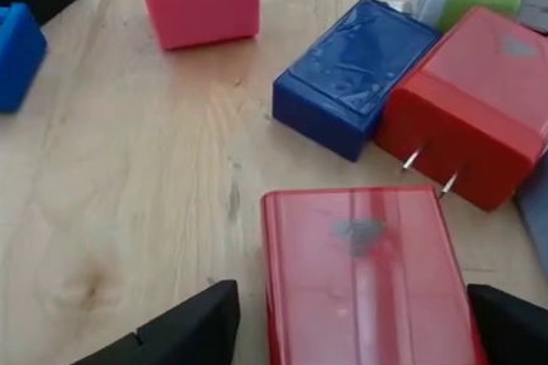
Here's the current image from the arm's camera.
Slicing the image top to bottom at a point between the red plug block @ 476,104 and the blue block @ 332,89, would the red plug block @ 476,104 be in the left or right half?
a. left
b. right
b
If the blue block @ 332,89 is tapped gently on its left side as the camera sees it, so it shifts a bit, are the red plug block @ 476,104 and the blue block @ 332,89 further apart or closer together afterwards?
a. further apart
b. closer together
b
